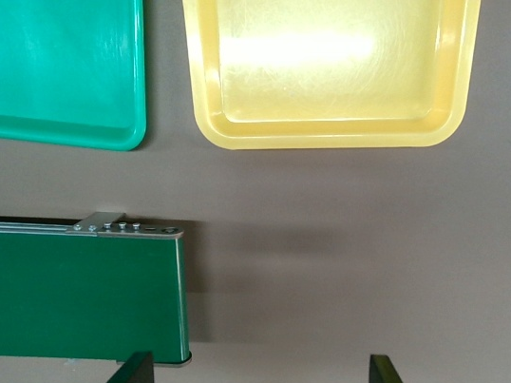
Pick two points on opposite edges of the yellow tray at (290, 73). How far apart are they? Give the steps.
Real size ≈ 26.4 cm
Edge pixels: (191, 74), (469, 74)
Size in the image = 469 − 191 = 278 px
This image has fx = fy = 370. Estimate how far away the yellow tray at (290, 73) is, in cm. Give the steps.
Distance from the camera = focal length × real size ÷ size in the image = 370 × 26.4 ÷ 278 = 35.1 cm
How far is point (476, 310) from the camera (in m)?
0.462
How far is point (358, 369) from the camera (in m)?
0.496
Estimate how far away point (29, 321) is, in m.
0.395
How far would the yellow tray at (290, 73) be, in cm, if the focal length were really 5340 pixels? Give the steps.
Distance from the camera = focal length × real size ÷ size in the image = 5340 × 26.4 ÷ 278 = 507.1 cm
